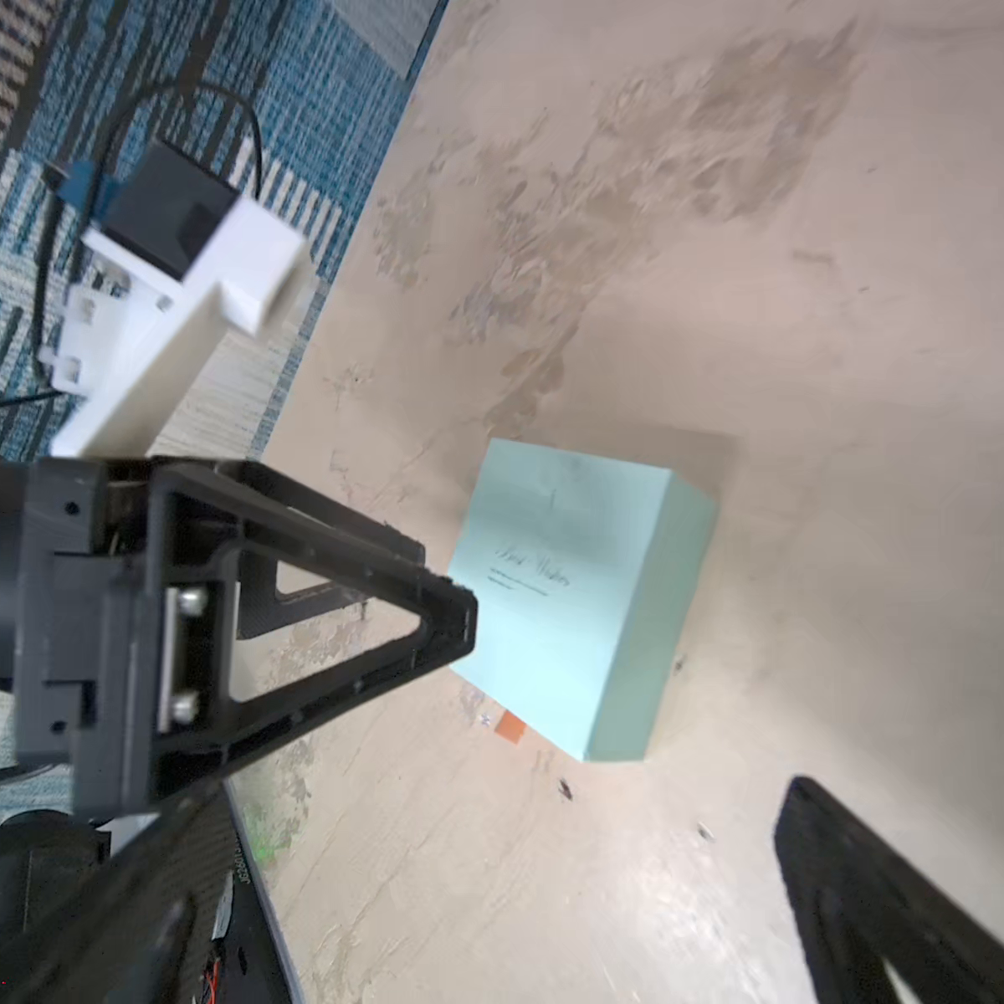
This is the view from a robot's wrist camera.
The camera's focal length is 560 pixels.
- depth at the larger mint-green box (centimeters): 20
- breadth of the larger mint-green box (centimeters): 10
